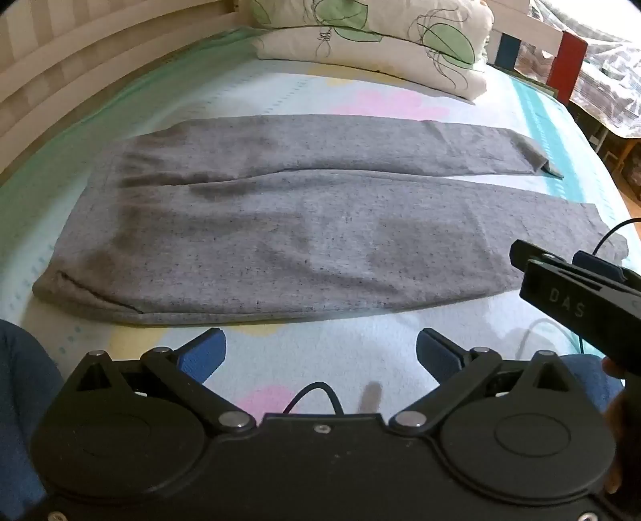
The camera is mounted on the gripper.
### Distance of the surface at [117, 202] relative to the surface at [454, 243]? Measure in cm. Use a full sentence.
The vector from the surface at [454, 243] to the surface at [117, 202] has a length of 41.9 cm.

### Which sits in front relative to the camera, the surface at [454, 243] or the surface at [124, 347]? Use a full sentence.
Of the surface at [454, 243] and the surface at [124, 347], the camera is closer to the surface at [124, 347].

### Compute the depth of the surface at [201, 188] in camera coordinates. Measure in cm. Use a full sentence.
The surface at [201, 188] is at a depth of 33.1 cm.

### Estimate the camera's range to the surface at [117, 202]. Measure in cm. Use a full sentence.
Relative to the camera, the surface at [117, 202] sits at a depth of 31.6 cm.

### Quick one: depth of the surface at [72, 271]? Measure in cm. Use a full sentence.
The estimated depth of the surface at [72, 271] from the camera is 25.1 cm.

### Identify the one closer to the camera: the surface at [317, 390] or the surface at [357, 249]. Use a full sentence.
Of the surface at [317, 390] and the surface at [357, 249], the one in front from the camera's view is the surface at [317, 390].

